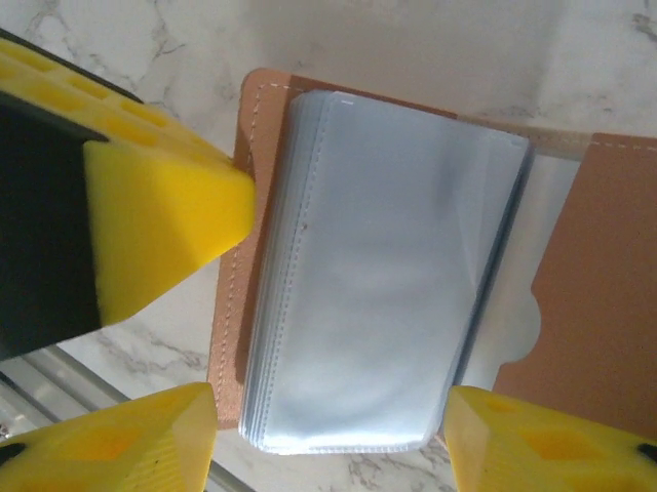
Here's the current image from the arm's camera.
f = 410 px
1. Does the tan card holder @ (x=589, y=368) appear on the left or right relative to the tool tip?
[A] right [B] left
[A]
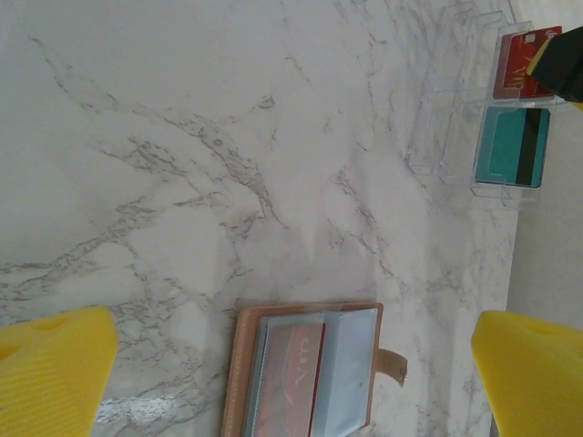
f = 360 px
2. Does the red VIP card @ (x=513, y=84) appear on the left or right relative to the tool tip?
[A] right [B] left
[A]
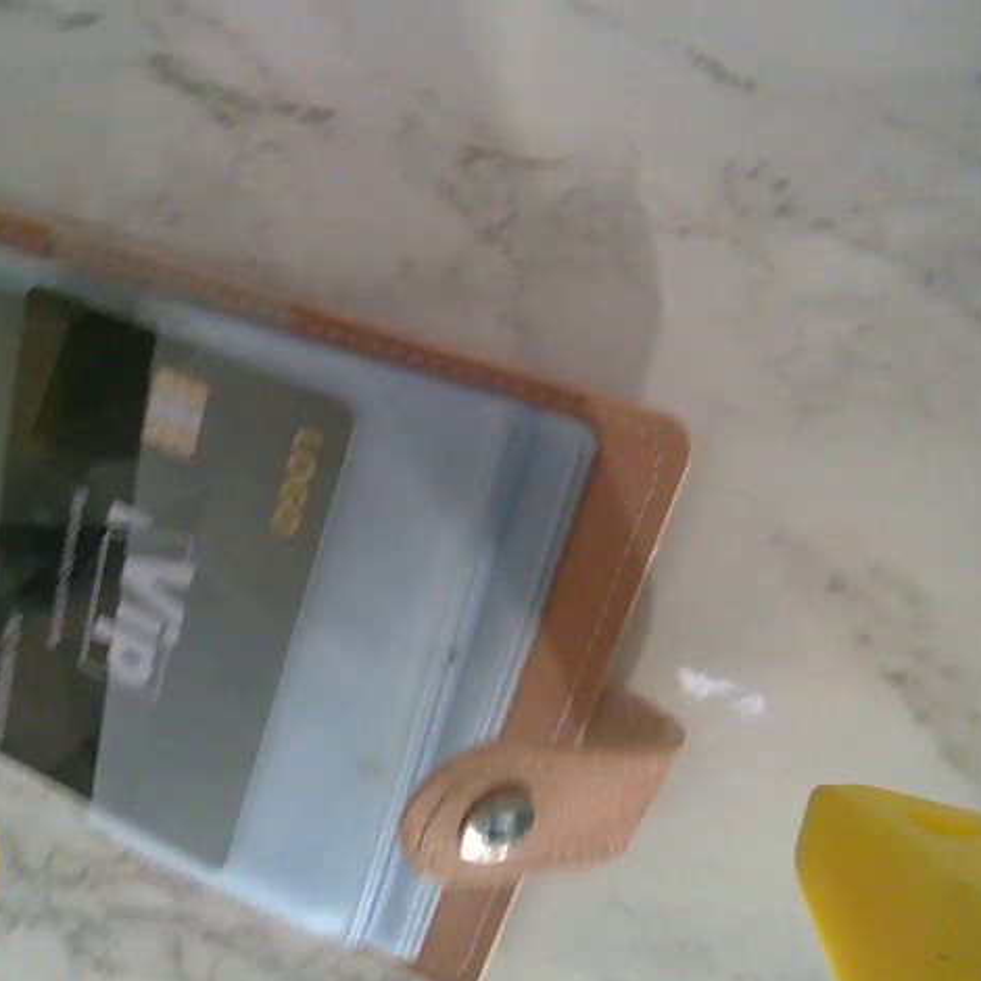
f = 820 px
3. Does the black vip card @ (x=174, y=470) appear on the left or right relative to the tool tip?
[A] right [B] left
[B]
